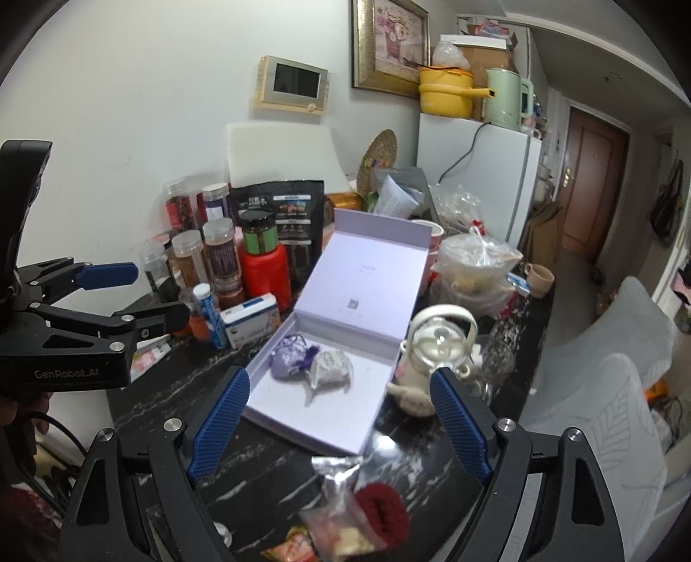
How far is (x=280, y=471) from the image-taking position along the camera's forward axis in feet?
1.065

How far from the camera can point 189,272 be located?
0.444 metres

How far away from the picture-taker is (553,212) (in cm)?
105.0

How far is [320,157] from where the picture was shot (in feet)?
2.319

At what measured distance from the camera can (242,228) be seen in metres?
0.480

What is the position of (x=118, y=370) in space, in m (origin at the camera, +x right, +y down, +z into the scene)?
(-0.089, 0.030, 0.076)

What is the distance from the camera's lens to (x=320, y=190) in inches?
21.15

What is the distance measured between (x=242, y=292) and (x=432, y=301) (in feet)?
1.399

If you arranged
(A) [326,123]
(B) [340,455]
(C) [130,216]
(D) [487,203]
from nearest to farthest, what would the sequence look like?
(B) [340,455] → (C) [130,216] → (A) [326,123] → (D) [487,203]

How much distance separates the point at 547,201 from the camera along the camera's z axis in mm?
1151

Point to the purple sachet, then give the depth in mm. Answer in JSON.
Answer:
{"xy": [286, 360], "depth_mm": 446}

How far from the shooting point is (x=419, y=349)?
0.337 m

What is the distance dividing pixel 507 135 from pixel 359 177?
1.942 feet

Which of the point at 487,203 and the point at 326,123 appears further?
the point at 487,203

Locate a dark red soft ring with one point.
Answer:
(382,510)

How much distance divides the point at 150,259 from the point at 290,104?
1.703 feet

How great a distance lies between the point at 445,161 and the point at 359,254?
0.680 metres

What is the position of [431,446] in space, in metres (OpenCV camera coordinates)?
(0.144, 0.239, 0.355)

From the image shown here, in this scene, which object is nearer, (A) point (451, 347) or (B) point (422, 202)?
(A) point (451, 347)

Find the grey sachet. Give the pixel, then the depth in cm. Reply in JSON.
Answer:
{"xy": [329, 368], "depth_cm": 42.3}
